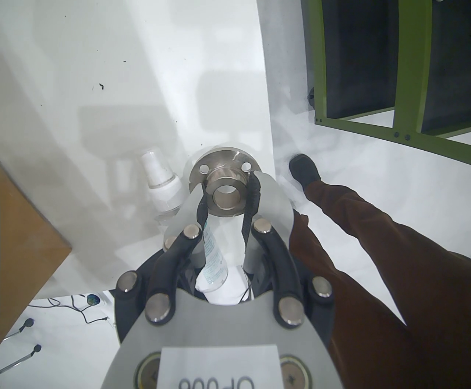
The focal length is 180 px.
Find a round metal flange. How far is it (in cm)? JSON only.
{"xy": [223, 169], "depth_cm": 12.6}
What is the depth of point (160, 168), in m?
0.14
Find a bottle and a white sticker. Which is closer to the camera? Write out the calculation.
Bottle: pixel (166, 188), depth: about 14.1 cm
White sticker: pixel (251, 366), depth: about 4.4 cm
Compare the depths: 4.4 < 14.1
Closer to the camera: white sticker
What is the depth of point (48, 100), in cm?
12.2
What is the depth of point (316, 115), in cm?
62.0
